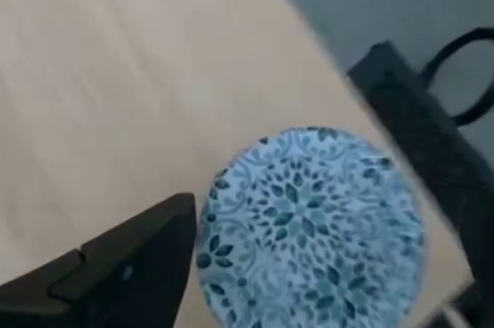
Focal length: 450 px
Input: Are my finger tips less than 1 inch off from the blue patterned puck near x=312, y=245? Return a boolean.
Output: True
